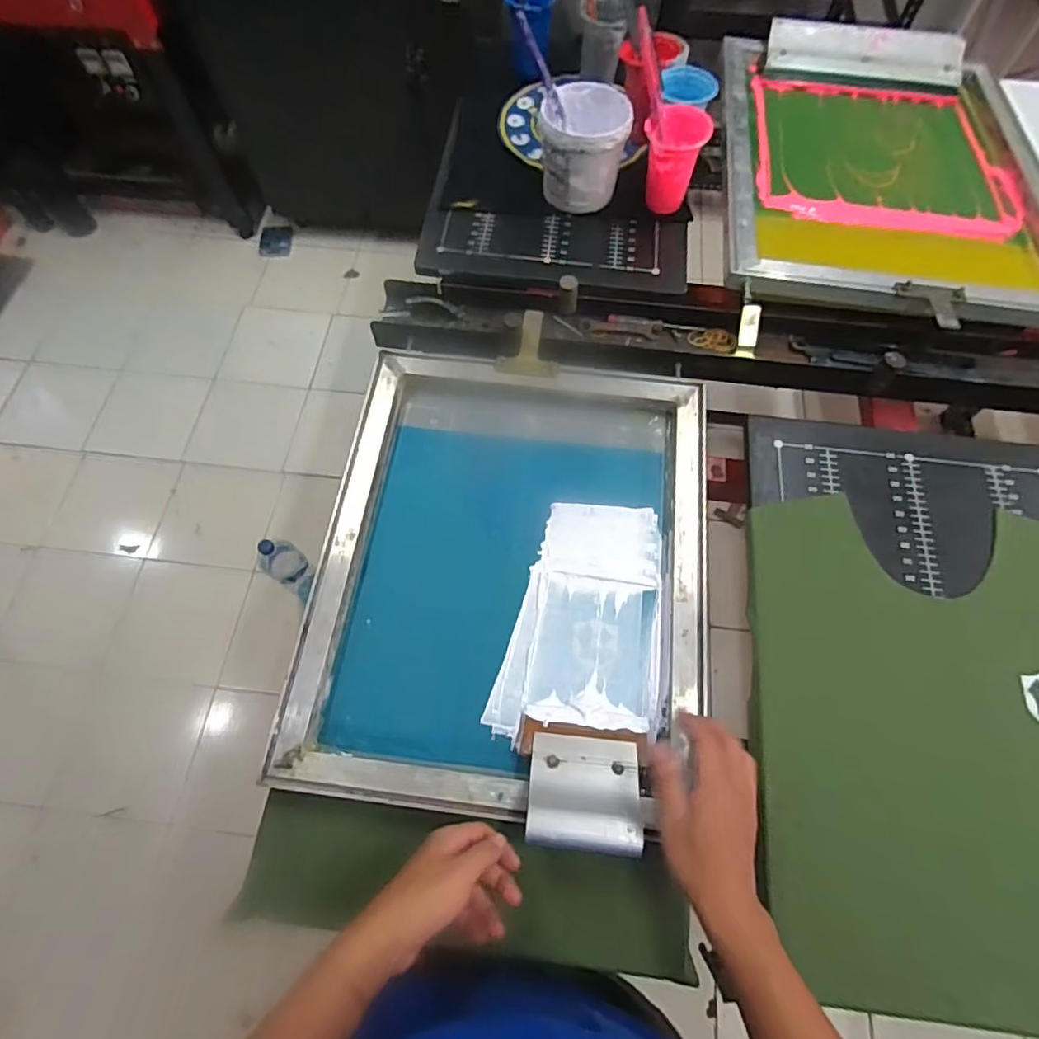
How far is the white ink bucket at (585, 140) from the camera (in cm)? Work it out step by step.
Edge pixels: (585, 80), (585, 214)
Actual size ≈ 19.9 cm
Apparent size = 214 − 80 = 134 px
Focal length ≈ 570 px
Distance = focal length × actual size ÷ apparent size = 570 × 19.9 ÷ 134 = 84.6 cm
